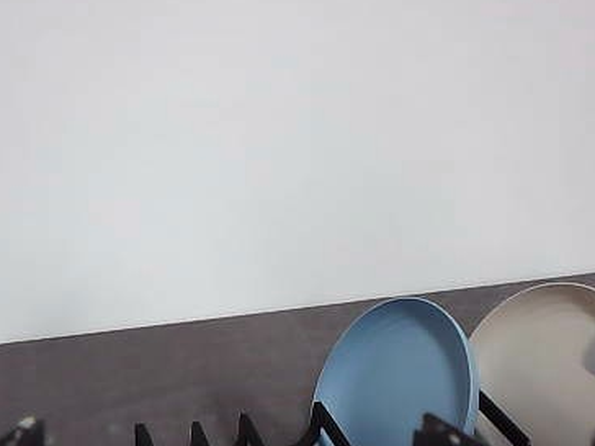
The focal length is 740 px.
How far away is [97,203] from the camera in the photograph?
856 mm

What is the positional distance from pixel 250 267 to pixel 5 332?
316mm

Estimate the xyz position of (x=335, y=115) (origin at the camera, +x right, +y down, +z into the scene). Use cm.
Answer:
(4.5, -12.8, 91.2)

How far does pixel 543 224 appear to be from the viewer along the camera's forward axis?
3.513 feet

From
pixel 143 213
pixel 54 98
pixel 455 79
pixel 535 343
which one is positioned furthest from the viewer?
pixel 455 79

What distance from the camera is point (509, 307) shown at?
2.426ft

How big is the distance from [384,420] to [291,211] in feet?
1.157

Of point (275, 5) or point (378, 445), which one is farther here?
point (275, 5)

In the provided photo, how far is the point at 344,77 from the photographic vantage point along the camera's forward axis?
89.8 cm

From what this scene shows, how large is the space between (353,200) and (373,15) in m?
0.222

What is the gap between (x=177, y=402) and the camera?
2.581 feet

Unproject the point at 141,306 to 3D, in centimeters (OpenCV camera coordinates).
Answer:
(-19.8, 10.5, 92.5)

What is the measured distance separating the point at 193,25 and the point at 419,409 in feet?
1.541

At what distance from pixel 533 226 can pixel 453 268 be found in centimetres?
12.4

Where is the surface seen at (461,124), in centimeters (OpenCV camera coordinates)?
(20.4, -12.1, 97.1)

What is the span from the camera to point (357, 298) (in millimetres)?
1028

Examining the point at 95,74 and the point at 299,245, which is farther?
the point at 299,245

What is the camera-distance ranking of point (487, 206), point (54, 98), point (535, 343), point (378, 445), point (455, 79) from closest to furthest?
point (378, 445) → point (535, 343) → point (54, 98) → point (455, 79) → point (487, 206)

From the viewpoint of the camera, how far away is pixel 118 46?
804 mm

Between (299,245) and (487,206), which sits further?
(487,206)

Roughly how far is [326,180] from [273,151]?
0.267ft

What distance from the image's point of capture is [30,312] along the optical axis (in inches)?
34.48

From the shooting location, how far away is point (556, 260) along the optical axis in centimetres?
110.3
